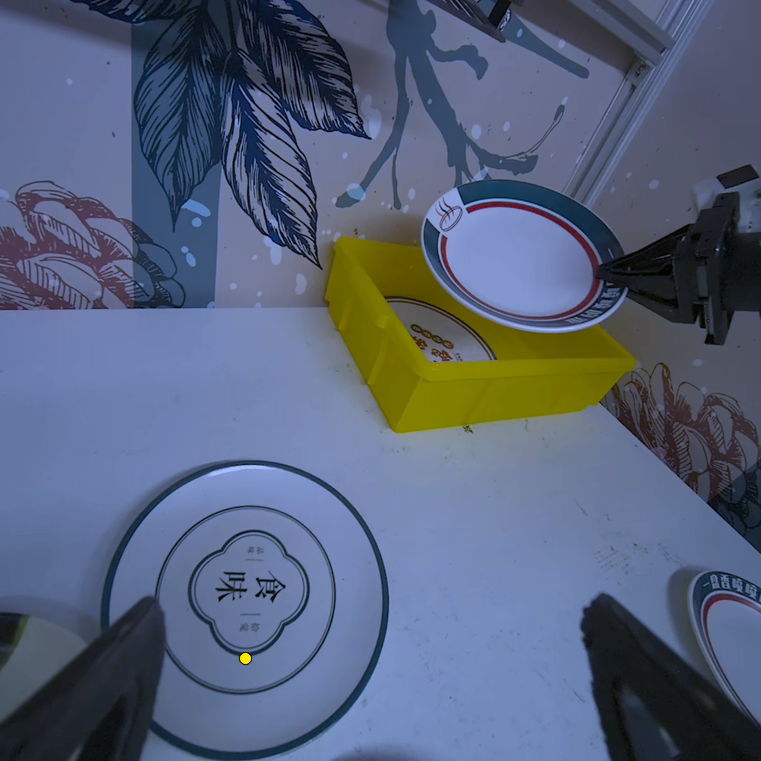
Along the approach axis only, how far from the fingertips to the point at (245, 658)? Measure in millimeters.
100

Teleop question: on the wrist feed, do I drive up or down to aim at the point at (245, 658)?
down

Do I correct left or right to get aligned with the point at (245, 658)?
left

